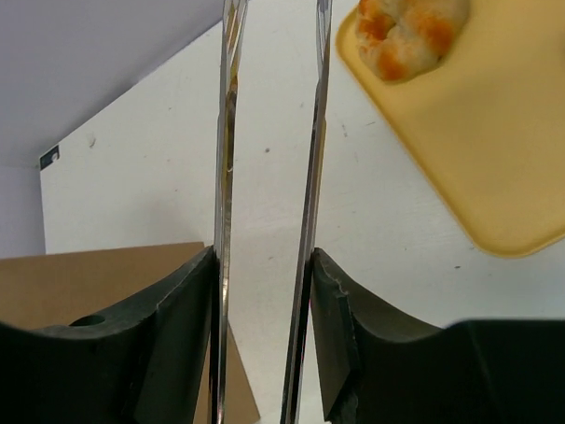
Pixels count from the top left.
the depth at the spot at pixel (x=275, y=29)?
48.3 cm
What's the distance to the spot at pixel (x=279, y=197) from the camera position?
47.1 cm
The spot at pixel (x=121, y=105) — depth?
69.5 cm
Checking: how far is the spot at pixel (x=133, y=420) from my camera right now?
6.9 cm
